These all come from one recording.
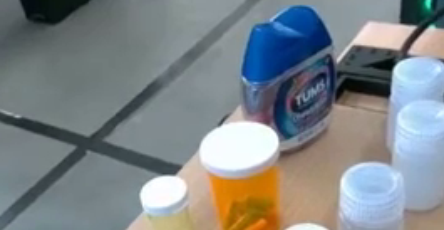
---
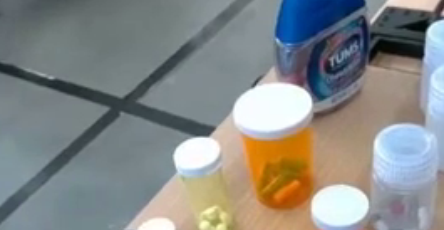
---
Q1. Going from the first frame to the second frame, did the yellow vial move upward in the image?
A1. yes

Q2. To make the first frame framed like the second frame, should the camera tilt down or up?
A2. down

